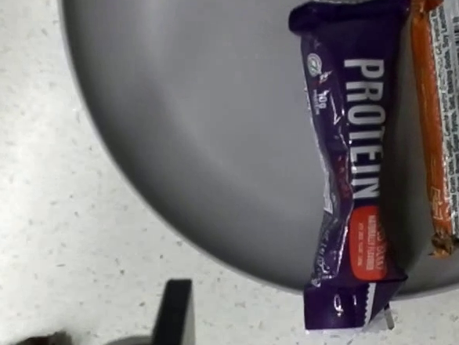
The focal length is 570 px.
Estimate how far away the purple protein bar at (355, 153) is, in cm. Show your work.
Real span: about 13.5 cm
Endpoints: (348, 3), (365, 324)
Span in pixels = sqrt((365 - 348)^2 + (324 - 3)^2) = 321 px
Distance from the camera = focal length * real span / span in pixels = 570 * 13.5 / 321 = 24.0 cm
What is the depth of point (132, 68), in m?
0.251
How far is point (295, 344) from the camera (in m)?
0.295
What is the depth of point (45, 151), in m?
0.267
